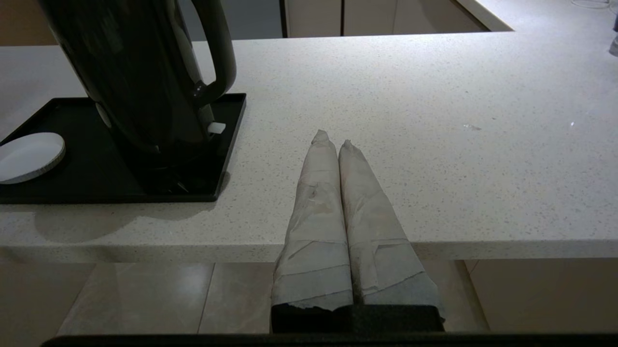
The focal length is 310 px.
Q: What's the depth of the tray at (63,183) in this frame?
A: ~0.413m
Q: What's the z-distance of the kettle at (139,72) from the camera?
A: ~0.329m
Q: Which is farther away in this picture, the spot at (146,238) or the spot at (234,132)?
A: The spot at (234,132)
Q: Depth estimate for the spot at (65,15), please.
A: ~0.283m
